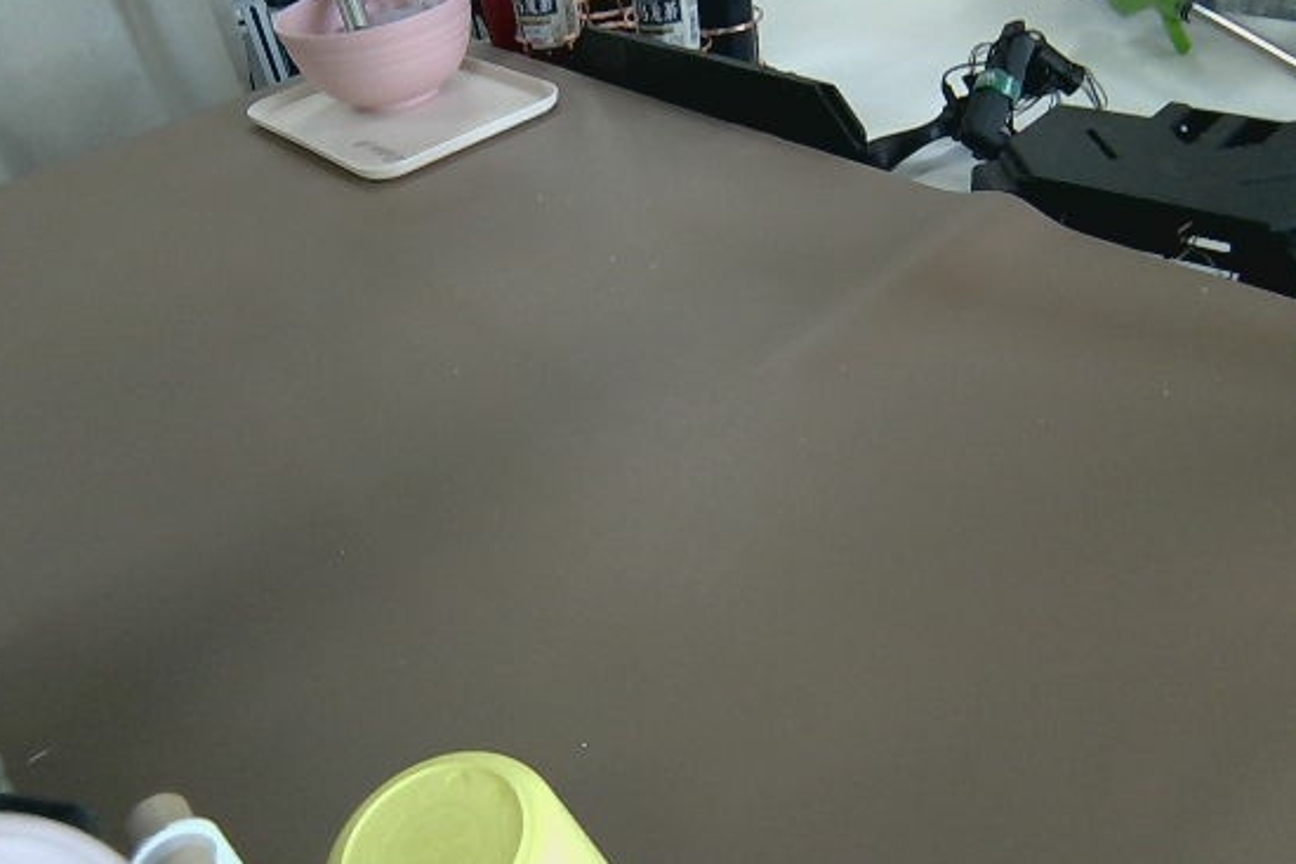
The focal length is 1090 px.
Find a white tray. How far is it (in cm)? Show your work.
Pixel: (486, 97)
Opposite edges: (290, 139), (553, 98)
Apparent size = sqrt((553 - 290)^2 + (139 - 98)^2) = 266 px
True size ≈ 26.4 cm
Distance from the camera = focal length * true size / apparent size = 1090 * 26.4 / 266 = 108.2 cm
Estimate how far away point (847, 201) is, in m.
0.807
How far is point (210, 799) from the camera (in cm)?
46.3
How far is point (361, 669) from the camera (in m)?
0.509
